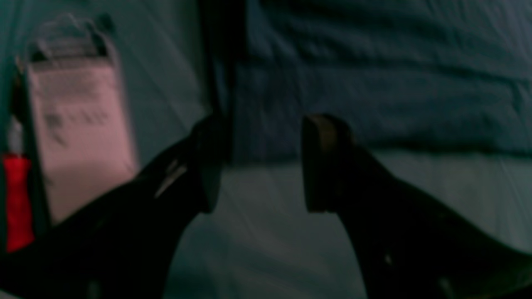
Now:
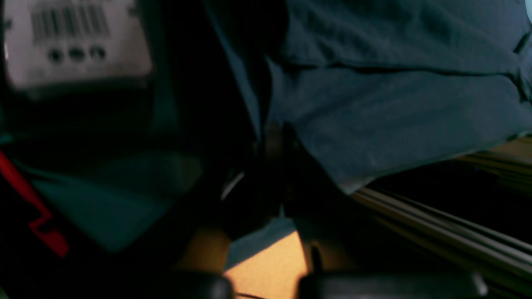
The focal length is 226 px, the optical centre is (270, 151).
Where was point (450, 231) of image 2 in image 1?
out of view
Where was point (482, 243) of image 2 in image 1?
out of view
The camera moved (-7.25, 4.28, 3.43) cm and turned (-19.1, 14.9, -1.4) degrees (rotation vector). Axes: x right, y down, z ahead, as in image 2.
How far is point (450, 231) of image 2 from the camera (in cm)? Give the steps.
In image 1: out of view, so can't triangulate
Depth by eye ≈ 28.1 cm
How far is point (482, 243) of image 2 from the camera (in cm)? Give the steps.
In image 1: out of view, so can't triangulate
Depth by eye ≈ 25.9 cm
